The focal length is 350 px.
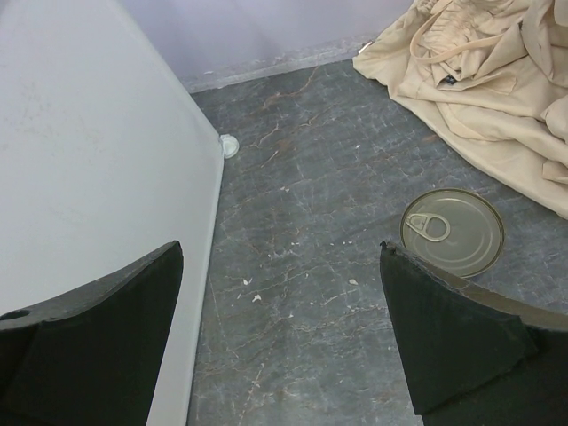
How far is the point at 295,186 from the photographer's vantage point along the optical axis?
0.45 meters

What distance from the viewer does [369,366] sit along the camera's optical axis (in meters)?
0.34

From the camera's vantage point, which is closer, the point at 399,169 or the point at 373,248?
the point at 373,248

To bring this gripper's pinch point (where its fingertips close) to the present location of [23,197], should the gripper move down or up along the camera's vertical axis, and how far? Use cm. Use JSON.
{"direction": "up", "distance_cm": 2.7}

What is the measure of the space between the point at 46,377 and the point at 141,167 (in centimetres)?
28.2

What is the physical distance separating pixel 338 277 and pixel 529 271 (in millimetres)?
185

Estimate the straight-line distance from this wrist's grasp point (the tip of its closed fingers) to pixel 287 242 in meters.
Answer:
0.27

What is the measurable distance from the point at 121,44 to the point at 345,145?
27.7cm

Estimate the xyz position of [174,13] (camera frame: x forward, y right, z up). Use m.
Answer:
(0.467, -0.149, 0.272)

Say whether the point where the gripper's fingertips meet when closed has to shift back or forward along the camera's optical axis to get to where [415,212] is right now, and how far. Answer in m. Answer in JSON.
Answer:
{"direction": "forward", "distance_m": 0.131}

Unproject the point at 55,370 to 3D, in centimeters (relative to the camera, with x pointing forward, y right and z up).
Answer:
(6.7, -4.4, -3.0)

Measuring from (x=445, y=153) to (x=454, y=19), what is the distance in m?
0.16

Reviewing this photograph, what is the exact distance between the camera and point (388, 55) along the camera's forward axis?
47.6 cm

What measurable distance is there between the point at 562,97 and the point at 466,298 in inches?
15.70

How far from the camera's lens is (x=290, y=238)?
1.380 feet

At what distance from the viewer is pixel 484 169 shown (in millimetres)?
373

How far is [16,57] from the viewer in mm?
215

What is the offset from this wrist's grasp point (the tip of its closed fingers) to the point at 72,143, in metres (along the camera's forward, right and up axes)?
(0.100, -0.152, 0.068)

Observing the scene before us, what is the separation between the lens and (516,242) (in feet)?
1.14

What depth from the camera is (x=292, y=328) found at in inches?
14.74

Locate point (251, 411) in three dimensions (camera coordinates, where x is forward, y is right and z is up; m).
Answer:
(0.351, -0.033, -0.201)

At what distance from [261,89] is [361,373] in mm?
422

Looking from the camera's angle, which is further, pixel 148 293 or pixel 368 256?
pixel 368 256

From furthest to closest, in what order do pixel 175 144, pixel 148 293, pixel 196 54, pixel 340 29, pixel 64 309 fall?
pixel 196 54
pixel 340 29
pixel 175 144
pixel 148 293
pixel 64 309

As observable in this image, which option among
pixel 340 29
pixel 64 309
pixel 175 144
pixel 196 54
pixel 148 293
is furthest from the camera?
pixel 196 54

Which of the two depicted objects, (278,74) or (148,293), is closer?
(148,293)

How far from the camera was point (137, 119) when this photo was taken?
31.9cm
